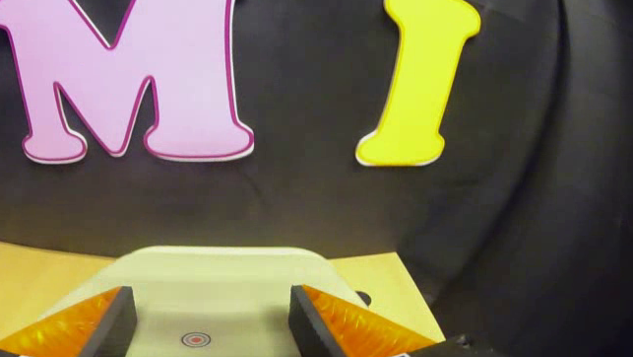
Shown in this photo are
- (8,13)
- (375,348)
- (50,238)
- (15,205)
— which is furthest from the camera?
(50,238)

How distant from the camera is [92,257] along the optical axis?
0.574 metres

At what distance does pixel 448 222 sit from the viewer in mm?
641

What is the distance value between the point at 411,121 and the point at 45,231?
72.7 centimetres

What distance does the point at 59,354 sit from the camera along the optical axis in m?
0.063

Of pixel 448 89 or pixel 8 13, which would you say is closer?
pixel 8 13

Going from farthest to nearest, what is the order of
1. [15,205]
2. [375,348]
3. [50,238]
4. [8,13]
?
[50,238] → [15,205] → [8,13] → [375,348]

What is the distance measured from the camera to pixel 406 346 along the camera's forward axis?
0.329ft

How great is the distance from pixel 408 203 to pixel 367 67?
29.8cm

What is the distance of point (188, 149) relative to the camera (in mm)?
404

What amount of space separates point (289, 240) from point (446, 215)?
12.94 inches

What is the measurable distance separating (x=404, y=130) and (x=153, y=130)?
0.365 metres

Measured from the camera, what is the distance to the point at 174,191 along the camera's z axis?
1.475 feet

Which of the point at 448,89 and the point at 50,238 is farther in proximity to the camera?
the point at 50,238

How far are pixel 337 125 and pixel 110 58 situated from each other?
31.9cm

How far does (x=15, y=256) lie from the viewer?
498 millimetres

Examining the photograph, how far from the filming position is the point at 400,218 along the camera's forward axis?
0.605 metres

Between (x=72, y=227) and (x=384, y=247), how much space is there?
63.9 cm

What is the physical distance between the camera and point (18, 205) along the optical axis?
15.75 inches

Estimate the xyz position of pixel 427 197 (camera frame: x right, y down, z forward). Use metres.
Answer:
(0.216, 0.042, 0.581)

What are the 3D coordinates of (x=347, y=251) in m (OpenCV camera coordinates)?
(0.070, 0.169, 0.645)

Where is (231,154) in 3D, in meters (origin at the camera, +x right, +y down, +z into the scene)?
(-0.116, -0.038, 0.425)

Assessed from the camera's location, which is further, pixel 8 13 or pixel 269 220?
pixel 269 220
